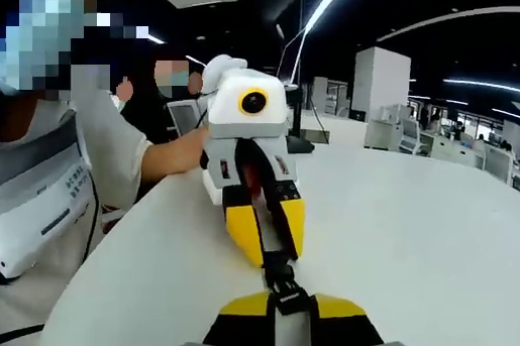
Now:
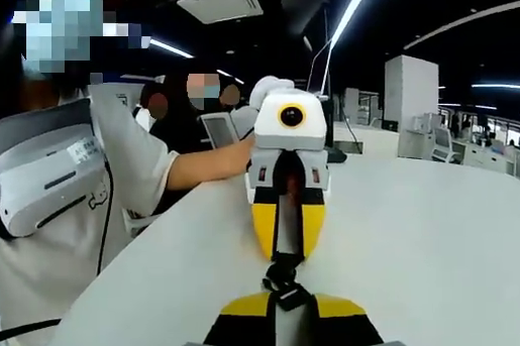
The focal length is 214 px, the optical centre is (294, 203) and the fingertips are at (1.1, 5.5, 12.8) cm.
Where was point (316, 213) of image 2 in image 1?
[296, 208]
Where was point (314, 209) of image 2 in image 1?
[293, 204]
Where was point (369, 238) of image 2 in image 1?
[342, 235]
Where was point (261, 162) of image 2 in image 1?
[219, 155]
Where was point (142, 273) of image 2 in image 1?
[119, 275]
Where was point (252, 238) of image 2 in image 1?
[223, 236]
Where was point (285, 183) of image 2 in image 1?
[243, 173]
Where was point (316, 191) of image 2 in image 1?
[288, 183]
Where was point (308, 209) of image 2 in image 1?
[287, 204]
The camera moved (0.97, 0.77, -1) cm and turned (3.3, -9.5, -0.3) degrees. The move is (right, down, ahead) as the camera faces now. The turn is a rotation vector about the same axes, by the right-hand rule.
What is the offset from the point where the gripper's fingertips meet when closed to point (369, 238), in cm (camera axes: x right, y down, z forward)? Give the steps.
In image 1: (342, 235)
Lens distortion: too large to triangulate
Depth ~ 20.9 cm
Right of the camera ~ 7.6 cm
Down from the camera ~ 3.6 cm
Offset = (right, down, depth) - fingertips = (7.6, 3.6, 20.9) - (1.1, 5.5, 12.8) = (6.5, -1.9, 8.1) cm
Is that point where the fingertips would close? no
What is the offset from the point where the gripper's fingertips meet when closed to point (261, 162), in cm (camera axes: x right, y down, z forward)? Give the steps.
In image 1: (219, 155)
Lens distortion: too large to triangulate
Depth ~ 20.8 cm
Right of the camera ~ -3.4 cm
Down from the camera ~ -4.1 cm
Offset = (right, down, depth) - fingertips = (-3.4, -4.1, 20.8) - (1.1, 5.5, 12.8) = (-4.5, -9.6, 8.0) cm
Is that point where the fingertips would close? no
